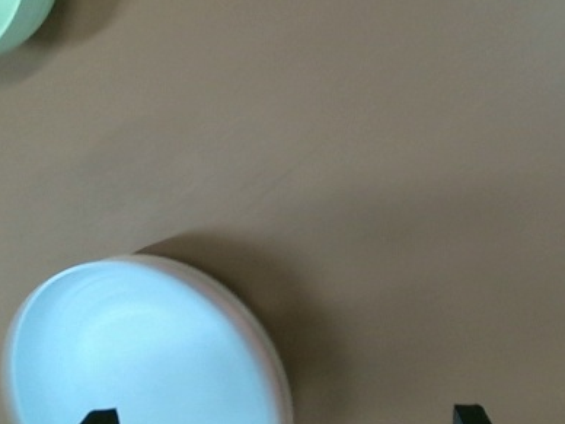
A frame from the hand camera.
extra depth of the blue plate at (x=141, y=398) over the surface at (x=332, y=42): 59 mm
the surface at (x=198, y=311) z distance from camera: 342 mm
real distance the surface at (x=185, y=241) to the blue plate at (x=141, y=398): 107 mm
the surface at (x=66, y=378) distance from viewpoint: 387 mm
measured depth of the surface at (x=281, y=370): 337 mm
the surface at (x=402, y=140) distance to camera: 310 mm
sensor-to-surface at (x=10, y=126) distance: 408 mm
